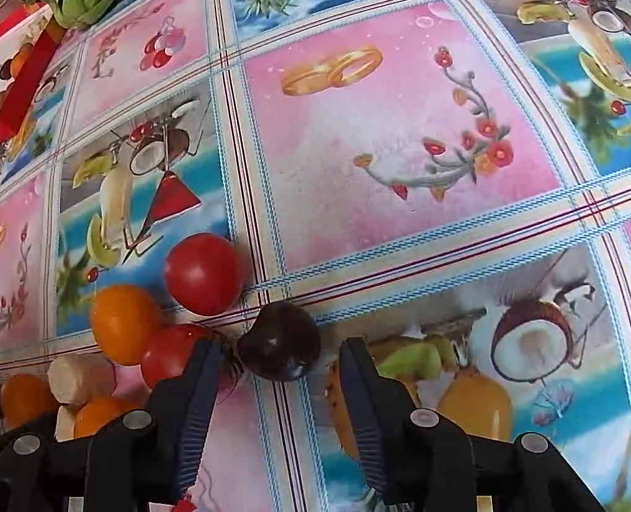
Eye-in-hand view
Query: Camera distance of the point at (431, 143)? Answer in centimetres. Answer in a sentence.
Result: By my estimate, the point at (431, 143) is 15.4 cm from the camera.
Query: What is the distance between the point at (46, 190) and the point at (295, 384), measured point to point? Answer in centimetres. Answer in a sentence.
Result: The real-world distance between the point at (46, 190) and the point at (295, 384) is approximately 22.1 cm.
Query: please estimate depth for the point at (46, 190)
Answer in centimetres. Answer in a sentence.
Result: In camera coordinates, the point at (46, 190) has a depth of 21.9 cm.
Query: Along the viewing direction, how far away is the point at (77, 111)? Answer in centimetres. Answer in a sentence.
Result: Seen from the camera, the point at (77, 111) lies at a depth of 23.7 cm.
